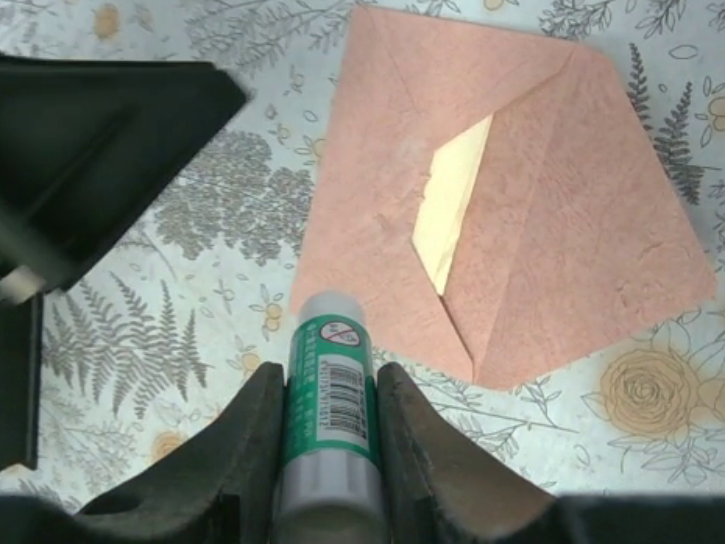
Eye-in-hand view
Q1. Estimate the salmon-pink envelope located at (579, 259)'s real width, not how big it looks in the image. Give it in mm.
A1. It measures about 183 millimeters.

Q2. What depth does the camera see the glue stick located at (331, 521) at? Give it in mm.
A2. Depth: 107 millimeters.

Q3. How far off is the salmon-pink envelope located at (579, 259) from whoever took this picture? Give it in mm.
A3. Looks like 297 millimeters.

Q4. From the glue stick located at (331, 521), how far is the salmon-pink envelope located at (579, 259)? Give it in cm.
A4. It's about 22.5 centimeters.

